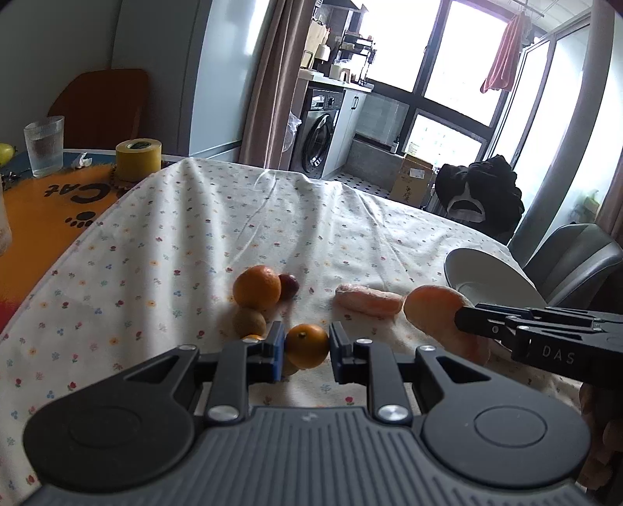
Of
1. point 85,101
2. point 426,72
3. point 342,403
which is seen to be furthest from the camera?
point 426,72

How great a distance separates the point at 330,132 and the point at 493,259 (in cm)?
187.3

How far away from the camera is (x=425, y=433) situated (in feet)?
0.166

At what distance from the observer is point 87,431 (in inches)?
1.65

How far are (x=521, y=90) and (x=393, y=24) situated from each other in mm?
1361

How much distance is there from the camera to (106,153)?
46.7cm

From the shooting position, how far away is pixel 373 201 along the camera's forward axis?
522 millimetres

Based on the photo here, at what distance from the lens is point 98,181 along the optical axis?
37.0 cm

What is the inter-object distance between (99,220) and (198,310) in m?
0.188

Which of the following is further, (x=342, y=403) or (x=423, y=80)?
(x=423, y=80)

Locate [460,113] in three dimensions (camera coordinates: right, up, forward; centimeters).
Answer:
(144.8, 139.5, 222.3)

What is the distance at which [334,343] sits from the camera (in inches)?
4.74

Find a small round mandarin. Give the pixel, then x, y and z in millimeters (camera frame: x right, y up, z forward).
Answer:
(307, 346), at (-1, -41, 134)

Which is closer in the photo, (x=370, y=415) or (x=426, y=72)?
(x=370, y=415)

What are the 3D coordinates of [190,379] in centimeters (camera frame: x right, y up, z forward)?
(-3.7, -3.8, 8.0)

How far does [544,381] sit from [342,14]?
10.182ft

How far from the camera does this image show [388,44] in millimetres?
2181

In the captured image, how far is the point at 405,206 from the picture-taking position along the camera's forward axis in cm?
55.7
